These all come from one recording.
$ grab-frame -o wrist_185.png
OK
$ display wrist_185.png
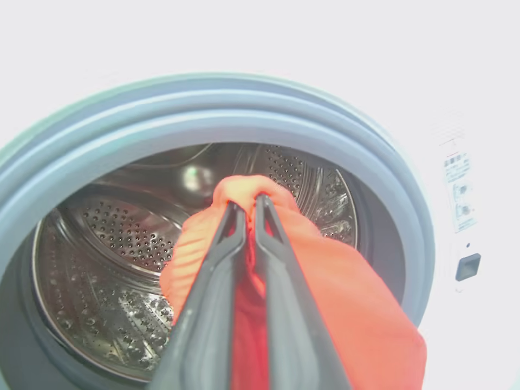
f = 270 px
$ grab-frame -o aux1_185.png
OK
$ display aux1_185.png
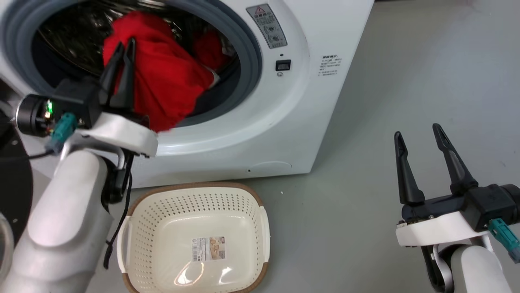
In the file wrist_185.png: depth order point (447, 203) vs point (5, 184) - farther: point (447, 203)
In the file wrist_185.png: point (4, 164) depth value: 11.3cm
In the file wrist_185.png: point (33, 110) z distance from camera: 11.0cm
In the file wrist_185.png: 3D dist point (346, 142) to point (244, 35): 7.4cm
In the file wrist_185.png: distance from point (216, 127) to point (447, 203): 16.2cm
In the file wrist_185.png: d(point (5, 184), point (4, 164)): 0.9cm
